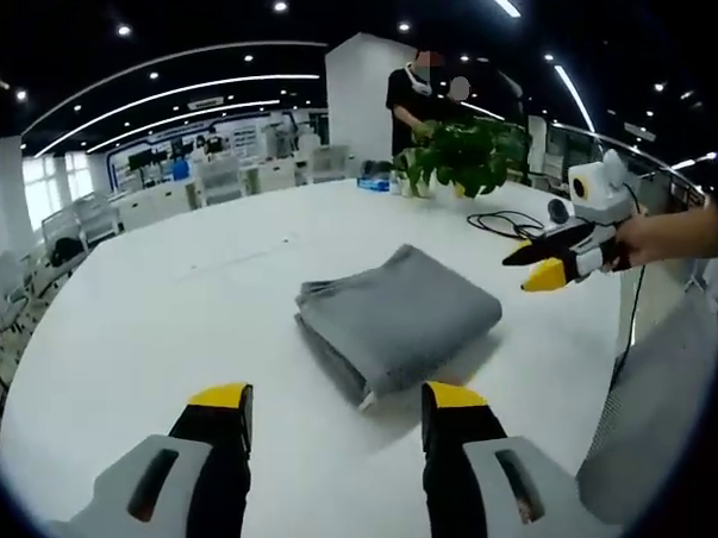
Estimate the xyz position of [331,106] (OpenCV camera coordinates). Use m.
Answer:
(-0.414, -2.597, 3.427)

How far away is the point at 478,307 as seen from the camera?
0.242m

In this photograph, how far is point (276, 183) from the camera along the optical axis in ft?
8.363

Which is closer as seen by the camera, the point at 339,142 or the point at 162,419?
the point at 162,419

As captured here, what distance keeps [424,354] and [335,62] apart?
437.9 centimetres

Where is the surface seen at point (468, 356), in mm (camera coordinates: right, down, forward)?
(118, 93, 243)

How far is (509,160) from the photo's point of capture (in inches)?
23.93

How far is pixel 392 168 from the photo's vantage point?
84.9cm

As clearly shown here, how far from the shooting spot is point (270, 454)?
0.152 meters

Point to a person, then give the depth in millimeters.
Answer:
[418, 97], 1371 millimeters

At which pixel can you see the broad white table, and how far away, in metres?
[213, 280], 0.382 metres

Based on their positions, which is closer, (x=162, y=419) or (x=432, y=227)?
(x=162, y=419)

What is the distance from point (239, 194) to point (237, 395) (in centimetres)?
274.3

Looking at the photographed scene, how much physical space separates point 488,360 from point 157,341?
40.8 centimetres

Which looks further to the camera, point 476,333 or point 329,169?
point 329,169

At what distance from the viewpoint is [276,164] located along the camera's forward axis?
8.165 feet

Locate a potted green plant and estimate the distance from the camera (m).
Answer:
(457, 155), 0.619 m

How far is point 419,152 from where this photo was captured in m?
0.678

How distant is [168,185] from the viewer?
76.54 inches

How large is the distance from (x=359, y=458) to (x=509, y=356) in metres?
0.194
